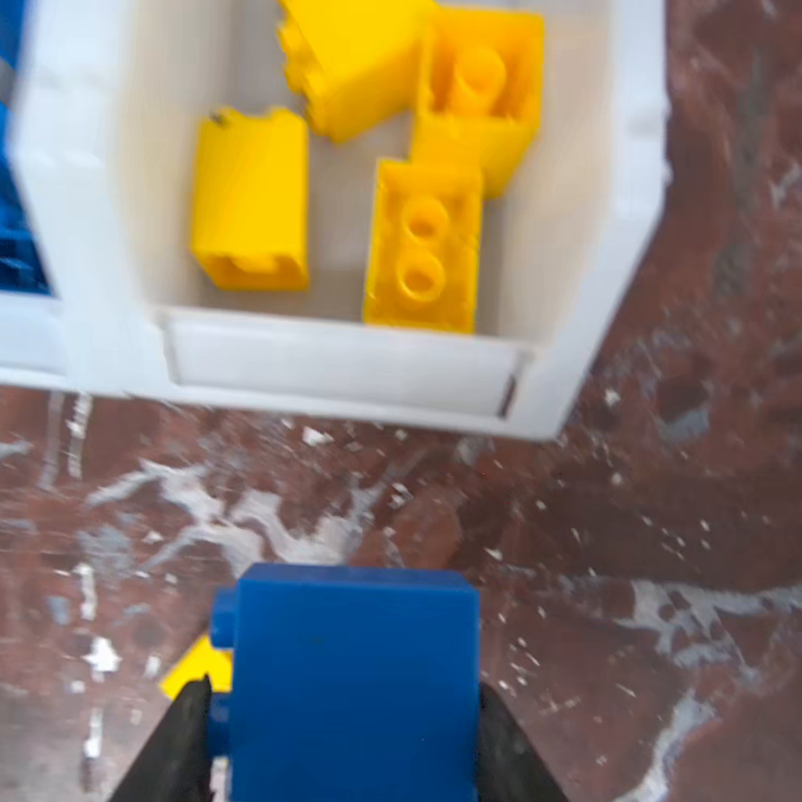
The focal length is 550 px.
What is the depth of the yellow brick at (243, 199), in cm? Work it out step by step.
Real span ≈ 3.2 cm
Edges: (194, 200), (306, 198)
Apparent span = sqrt((306 - 194)^2 + (200 - 198)^2) = 112 px
Depth = focal length * real span / apparent span = 550 * 3.2 / 112 = 15.7 cm
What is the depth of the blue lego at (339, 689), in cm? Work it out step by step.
Real span ≈ 3.8 cm
Edges: (233, 684), (478, 696)
Apparent span = sqrt((478 - 233)^2 + (696 - 684)^2) = 245 px
Depth = focal length * real span / apparent span = 550 * 3.8 / 245 = 8.5 cm
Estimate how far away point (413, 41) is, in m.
0.160
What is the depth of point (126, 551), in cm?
17.9
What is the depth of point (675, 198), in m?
0.187
